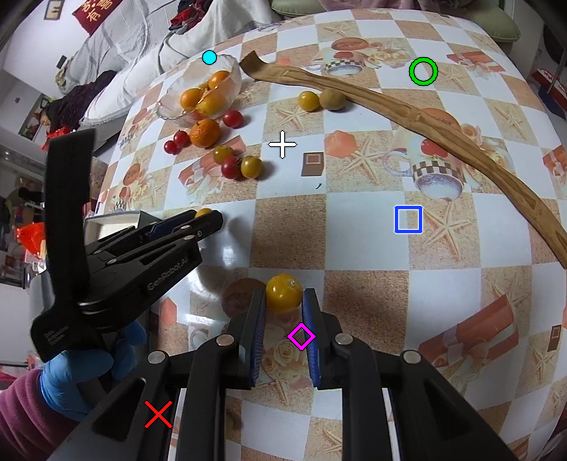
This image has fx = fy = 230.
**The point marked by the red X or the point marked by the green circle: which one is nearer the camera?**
the point marked by the red X

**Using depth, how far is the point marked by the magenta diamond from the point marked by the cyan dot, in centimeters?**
approximately 36.9 cm

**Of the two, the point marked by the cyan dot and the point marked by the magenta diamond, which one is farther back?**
the point marked by the cyan dot

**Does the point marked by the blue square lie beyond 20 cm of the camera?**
nope

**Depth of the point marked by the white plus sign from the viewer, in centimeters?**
approximately 21.6 cm

